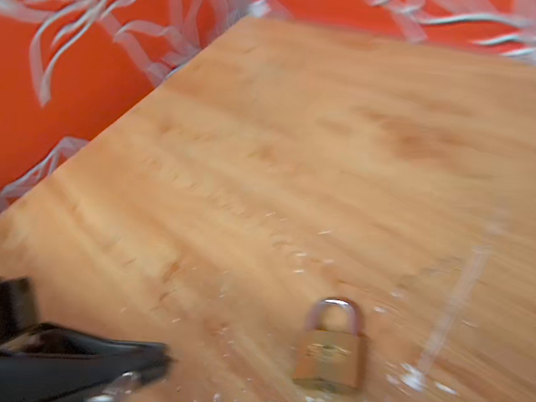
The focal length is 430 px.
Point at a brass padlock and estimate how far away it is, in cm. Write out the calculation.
Location: (329, 351)
Opposite edges: (300, 339), (363, 349)
Span in the image = sqrt((363 - 300)**2 + (349 - 339)**2) = 64 px
True span ~ 4.7 cm
Depth = focal length * true span / span in the image = 430 * 4.7 / 64 = 31.6 cm
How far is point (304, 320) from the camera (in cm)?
37.6
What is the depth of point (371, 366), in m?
0.332
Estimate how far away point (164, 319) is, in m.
0.426
